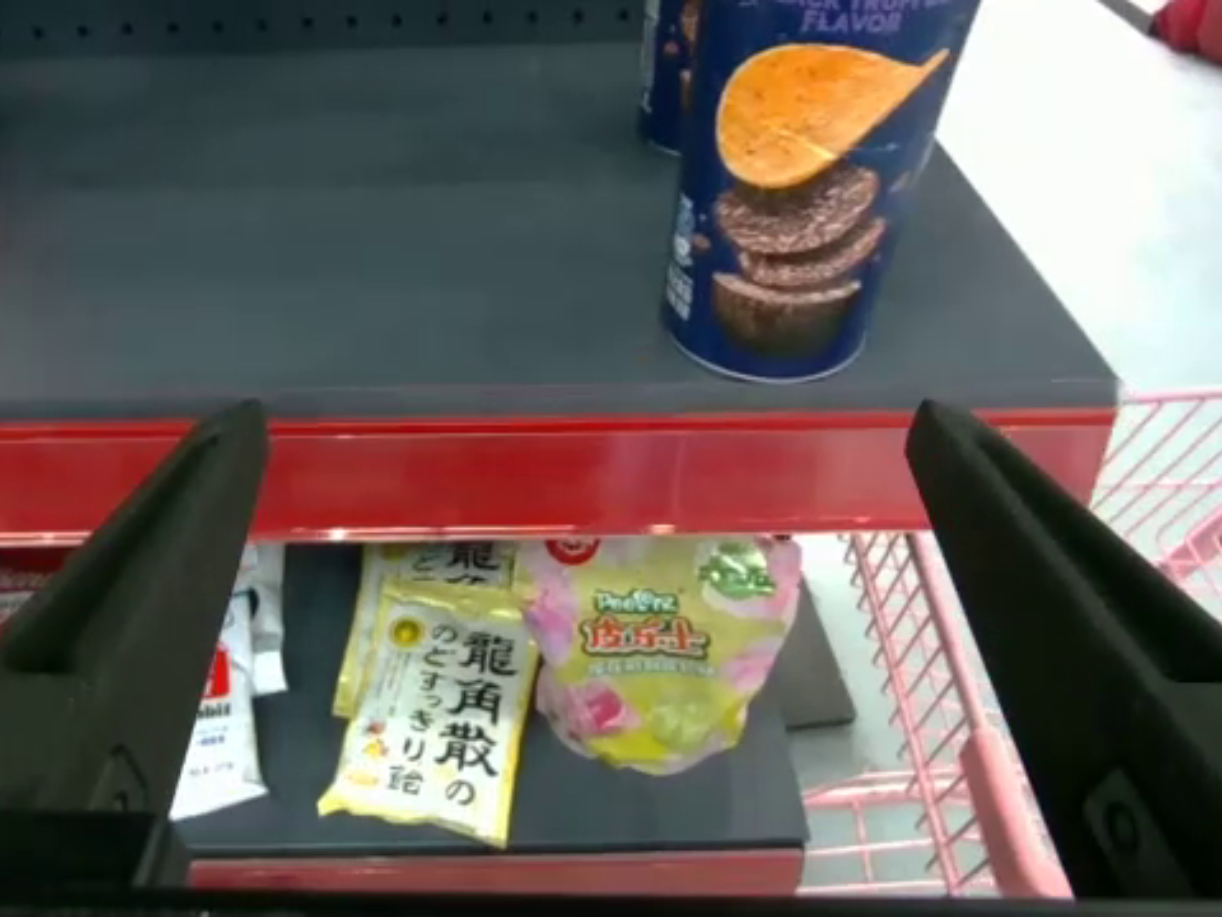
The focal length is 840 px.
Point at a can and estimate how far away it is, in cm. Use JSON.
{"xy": [823, 72], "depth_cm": 19.3}
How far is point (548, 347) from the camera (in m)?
0.270
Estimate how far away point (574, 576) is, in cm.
52.3
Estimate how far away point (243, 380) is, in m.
0.262
